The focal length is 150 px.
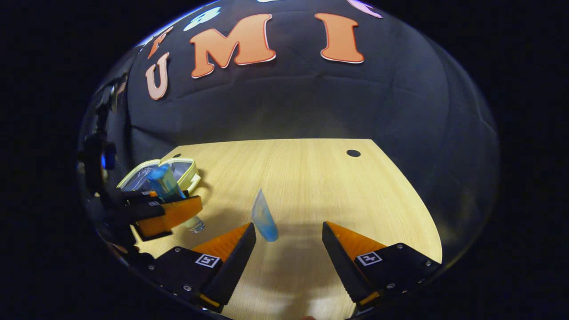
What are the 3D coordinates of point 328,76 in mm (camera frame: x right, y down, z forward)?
(160, -364, 412)

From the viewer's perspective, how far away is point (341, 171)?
41.0cm

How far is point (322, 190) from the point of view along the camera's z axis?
1.160 ft

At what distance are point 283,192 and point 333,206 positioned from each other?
130mm

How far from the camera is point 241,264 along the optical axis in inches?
3.47

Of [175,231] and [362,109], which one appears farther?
[362,109]

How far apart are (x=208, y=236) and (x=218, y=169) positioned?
0.297 metres

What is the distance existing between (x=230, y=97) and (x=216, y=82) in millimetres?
101

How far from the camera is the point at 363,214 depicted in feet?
0.885

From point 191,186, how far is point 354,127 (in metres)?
0.670

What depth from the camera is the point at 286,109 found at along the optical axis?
1.748ft

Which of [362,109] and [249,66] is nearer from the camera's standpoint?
[249,66]

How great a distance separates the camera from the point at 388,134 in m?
0.533

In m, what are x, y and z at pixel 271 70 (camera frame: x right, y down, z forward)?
(-0.050, -0.389, 0.413)

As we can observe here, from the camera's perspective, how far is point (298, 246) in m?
0.228

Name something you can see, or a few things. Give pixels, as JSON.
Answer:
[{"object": "bottle", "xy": [167, 184]}, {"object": "suitcase", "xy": [184, 171]}]

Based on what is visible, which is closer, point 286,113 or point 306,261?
point 306,261

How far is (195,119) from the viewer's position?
1.912ft
